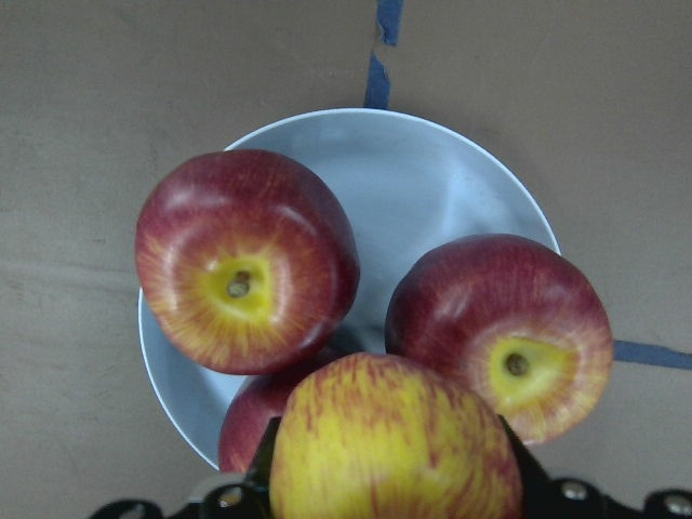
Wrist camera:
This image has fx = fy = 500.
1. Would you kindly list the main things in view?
Apples, a plate or bowl, blue tape, gripper
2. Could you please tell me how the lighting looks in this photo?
Dim and slightly dull
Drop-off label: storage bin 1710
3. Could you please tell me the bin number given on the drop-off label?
The bin number given is 1710.
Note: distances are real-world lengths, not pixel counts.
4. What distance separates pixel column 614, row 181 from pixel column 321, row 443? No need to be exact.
178 millimetres
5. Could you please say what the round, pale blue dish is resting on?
A plain, brownish-grey surface
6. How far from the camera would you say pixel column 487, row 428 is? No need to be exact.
120 millimetres
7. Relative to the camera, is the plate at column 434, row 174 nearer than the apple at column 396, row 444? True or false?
false
